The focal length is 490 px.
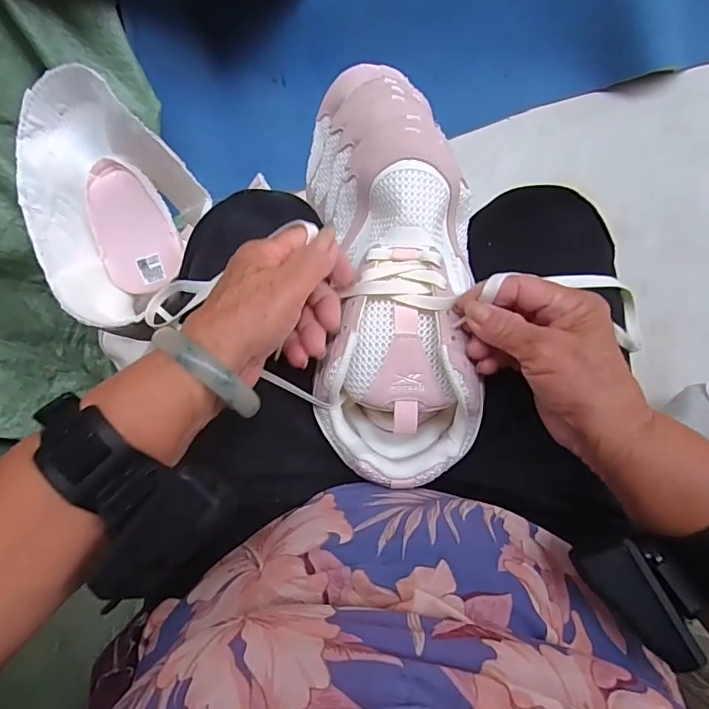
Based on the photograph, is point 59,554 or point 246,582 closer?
point 59,554

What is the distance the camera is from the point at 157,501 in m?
0.228

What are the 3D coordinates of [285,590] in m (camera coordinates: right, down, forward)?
(-0.038, 0.130, 0.268)

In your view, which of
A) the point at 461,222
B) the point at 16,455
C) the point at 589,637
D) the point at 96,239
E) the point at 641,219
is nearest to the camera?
the point at 16,455

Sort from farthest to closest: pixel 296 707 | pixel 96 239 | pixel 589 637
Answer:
pixel 96 239 > pixel 589 637 > pixel 296 707

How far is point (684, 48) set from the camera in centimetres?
70.9

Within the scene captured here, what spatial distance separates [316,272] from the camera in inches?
10.63

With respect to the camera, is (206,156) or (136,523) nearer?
(136,523)

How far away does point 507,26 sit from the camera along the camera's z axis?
2.412 feet

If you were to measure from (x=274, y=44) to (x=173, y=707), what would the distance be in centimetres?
84.7

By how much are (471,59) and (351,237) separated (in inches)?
23.28

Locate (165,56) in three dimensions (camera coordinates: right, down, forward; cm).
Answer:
(-27.9, -44.0, 71.9)

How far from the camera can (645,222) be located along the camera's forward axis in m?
0.739

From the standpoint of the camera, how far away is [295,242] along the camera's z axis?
0.283m

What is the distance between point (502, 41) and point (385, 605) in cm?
81.4

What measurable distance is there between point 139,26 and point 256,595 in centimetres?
76.8

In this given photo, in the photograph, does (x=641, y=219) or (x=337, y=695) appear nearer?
(x=337, y=695)

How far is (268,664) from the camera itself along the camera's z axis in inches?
7.29

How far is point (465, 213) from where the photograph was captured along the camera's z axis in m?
0.355

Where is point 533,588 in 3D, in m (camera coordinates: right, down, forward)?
(0.099, 0.130, 0.270)

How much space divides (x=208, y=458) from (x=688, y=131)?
0.845m

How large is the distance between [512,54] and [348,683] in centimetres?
85.6

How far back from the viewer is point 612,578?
9.94 inches
